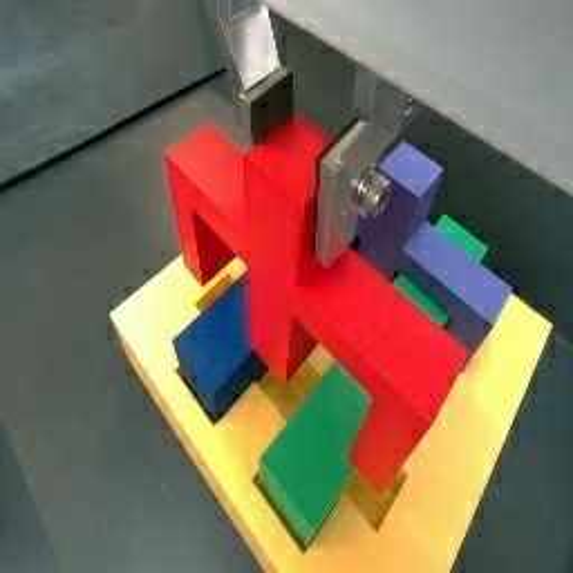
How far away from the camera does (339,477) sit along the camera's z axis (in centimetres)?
17.2

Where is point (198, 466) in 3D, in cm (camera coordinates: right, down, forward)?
(-5.7, 9.4, 24.1)

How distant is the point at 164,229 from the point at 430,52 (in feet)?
1.06

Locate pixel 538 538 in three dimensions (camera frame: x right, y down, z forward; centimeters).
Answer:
(17.8, 13.0, 23.9)

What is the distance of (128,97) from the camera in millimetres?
434

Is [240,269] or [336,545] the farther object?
[240,269]

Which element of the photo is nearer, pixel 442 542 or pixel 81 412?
pixel 442 542

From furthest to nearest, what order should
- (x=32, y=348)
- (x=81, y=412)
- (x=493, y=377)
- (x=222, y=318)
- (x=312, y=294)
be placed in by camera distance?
(x=32, y=348)
(x=81, y=412)
(x=493, y=377)
(x=222, y=318)
(x=312, y=294)

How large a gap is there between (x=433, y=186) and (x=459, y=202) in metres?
0.16

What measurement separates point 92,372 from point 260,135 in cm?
22.3

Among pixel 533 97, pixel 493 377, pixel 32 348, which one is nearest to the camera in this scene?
pixel 533 97

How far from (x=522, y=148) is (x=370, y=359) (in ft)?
0.26

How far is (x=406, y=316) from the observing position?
0.14m

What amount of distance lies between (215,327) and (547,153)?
0.17 meters

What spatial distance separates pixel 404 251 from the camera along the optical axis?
229 mm

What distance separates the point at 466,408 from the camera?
0.22 meters

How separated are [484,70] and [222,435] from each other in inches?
7.36

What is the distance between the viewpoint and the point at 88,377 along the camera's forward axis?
10.86 inches

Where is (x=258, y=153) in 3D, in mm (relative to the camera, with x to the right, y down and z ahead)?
(-8, -38, 132)

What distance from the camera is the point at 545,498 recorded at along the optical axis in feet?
0.82

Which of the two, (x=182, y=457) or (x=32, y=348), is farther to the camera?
(x=32, y=348)

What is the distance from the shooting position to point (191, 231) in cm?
20.1

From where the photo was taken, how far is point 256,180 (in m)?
0.13
